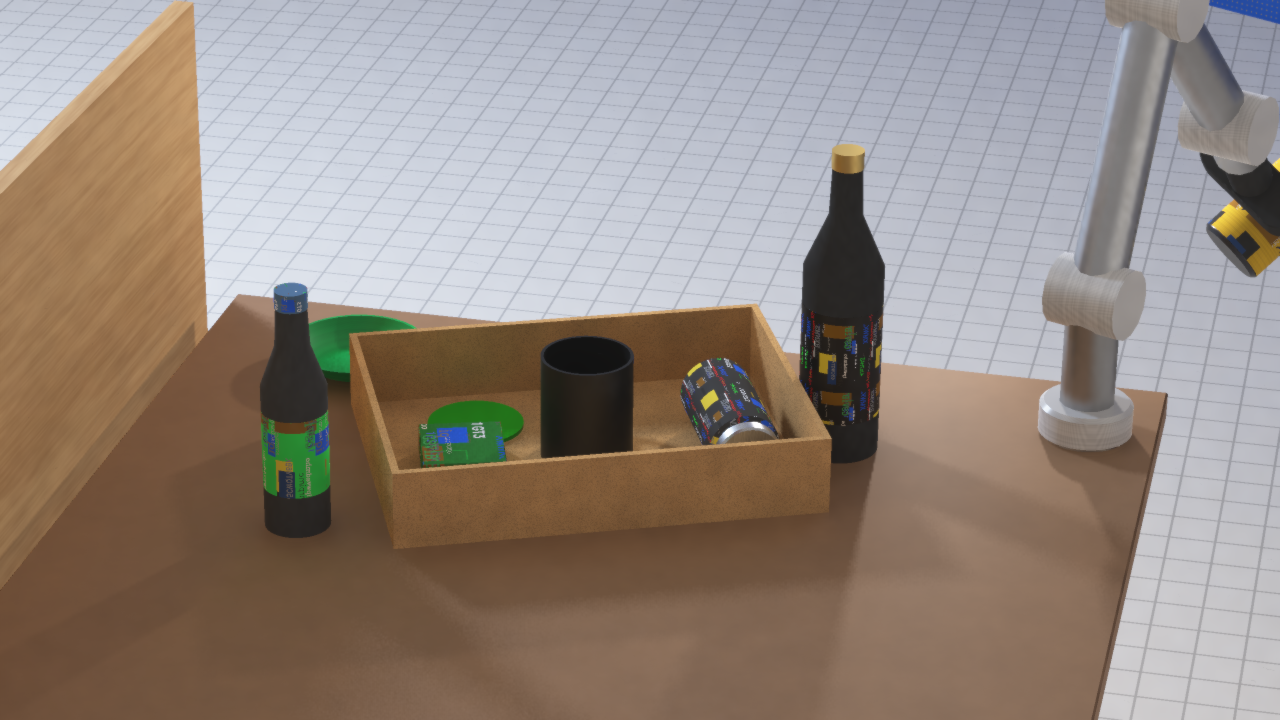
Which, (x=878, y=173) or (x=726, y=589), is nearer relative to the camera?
(x=726, y=589)

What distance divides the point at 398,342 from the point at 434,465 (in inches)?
7.75

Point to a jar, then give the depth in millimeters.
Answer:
(725, 404), 3388 millimeters

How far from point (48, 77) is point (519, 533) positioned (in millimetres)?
2974

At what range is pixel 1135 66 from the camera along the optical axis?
3.373 metres

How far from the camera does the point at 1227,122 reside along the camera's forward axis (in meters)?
3.479

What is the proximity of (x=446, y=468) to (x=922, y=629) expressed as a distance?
0.447 metres

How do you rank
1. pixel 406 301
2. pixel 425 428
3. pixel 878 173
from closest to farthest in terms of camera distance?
pixel 425 428 < pixel 406 301 < pixel 878 173

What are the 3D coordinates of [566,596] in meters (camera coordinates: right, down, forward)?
(-0.064, 0.206, 3.195)

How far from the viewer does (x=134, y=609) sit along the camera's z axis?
10.386 ft

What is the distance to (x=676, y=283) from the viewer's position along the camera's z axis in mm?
5337

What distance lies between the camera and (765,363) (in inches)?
138.85

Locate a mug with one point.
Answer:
(586, 397)

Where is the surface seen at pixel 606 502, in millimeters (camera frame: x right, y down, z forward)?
(-30, 128, 3293)

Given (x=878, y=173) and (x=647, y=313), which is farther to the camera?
(x=878, y=173)

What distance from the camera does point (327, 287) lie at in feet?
17.423

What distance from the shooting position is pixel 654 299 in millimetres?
5285

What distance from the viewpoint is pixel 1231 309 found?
5276 mm

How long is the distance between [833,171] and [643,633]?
0.486 metres
